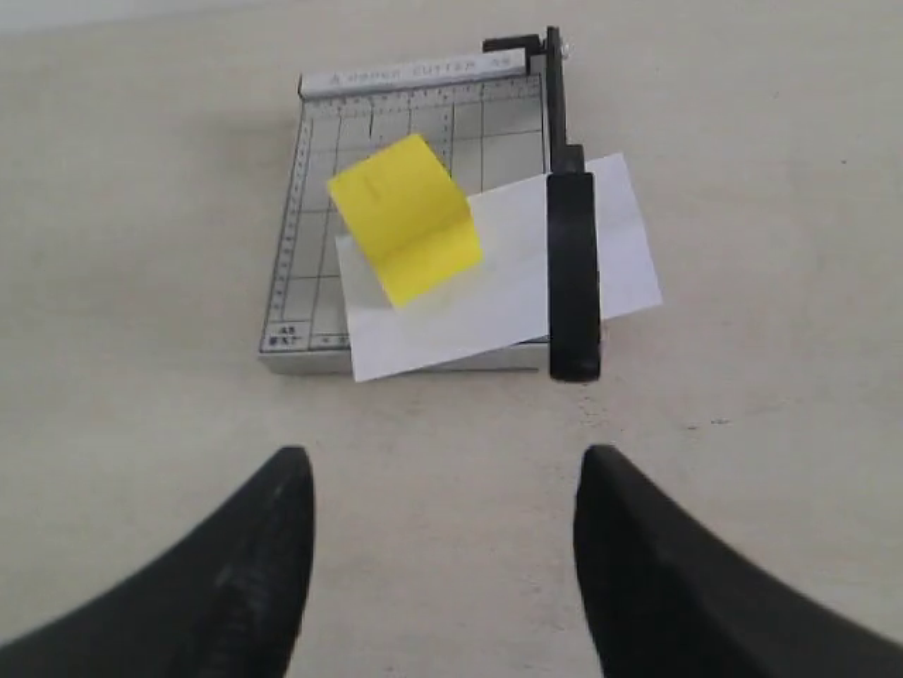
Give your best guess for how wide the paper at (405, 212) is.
approximately 6.2 cm

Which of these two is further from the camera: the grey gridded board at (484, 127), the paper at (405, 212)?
the grey gridded board

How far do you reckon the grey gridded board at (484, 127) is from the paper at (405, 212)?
approximately 12.8 cm

